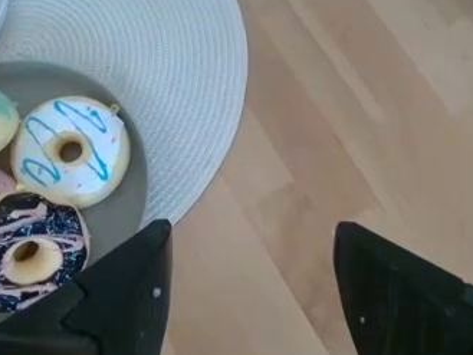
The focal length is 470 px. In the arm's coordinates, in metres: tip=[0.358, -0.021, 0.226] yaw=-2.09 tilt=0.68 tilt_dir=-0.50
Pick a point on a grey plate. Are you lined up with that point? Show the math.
Grey plate: at (33, 82)
Spot straight below the gripper: (231, 304)
Error right in the image ≈ -0.156 m
Error up in the image ≈ 0.166 m
Image right, in the arm's axes = (cos(yaw), sin(yaw)) = (cos(-2.09), sin(-2.09)) = (-0.496, -0.868)
Image up, in the arm's axes = (-sin(yaw), cos(yaw)) = (0.868, -0.496)
Move = error right × image right + error up × image up = -0.156 × (-0.496, -0.868) + 0.166 × (0.868, -0.496) = (0.221, 0.053) m
Target = tip + move = (0.358, -0.021) + (0.221, 0.053) = (0.579, 0.032) m
Length of the move = √(0.221² + 0.053²) = 0.227 m
Lined up (within 0.02 m)? 0.227 ≥ 0.02, so no
